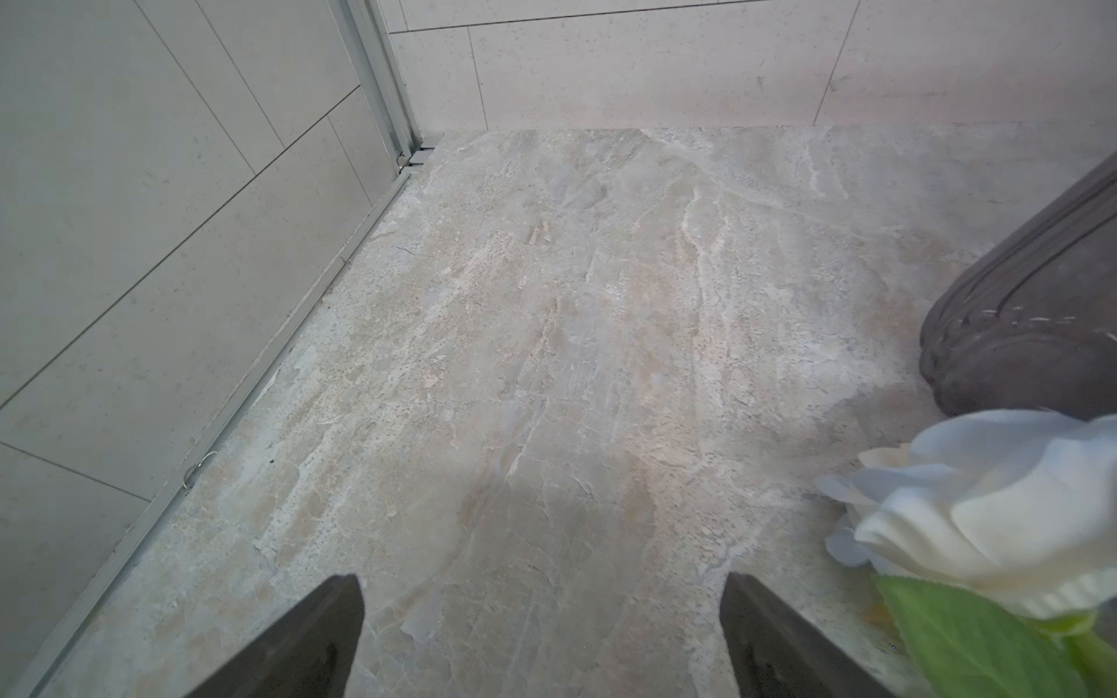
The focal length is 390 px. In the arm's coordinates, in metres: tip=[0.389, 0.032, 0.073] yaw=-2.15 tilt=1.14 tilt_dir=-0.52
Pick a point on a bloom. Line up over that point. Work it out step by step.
Bloom: pixel (983, 507)
Spot straight below the gripper: (565, 622)
Gap right in the picture ≈ 0.117 m
Gap up in the picture ≈ 0.018 m
Picture right, in the arm's axes = (cos(yaw), sin(yaw)) = (cos(-2.15), sin(-2.15)) = (-0.547, -0.837)
Picture up, in the arm's axes = (-sin(yaw), cos(yaw)) = (0.837, -0.547)
Move = gap right * picture right + gap up * picture up = 0.117 * (-0.547, -0.837) + 0.018 * (0.837, -0.547) = (-0.049, -0.108) m
Target = tip + move = (0.389, 0.032) + (-0.049, -0.108) = (0.340, -0.076) m
Distance to move = sqrt((-0.049)^2 + (-0.108)^2) = 0.119 m
Lined up to begin with (within 0.02 m)? 0.119 >= 0.02, so no
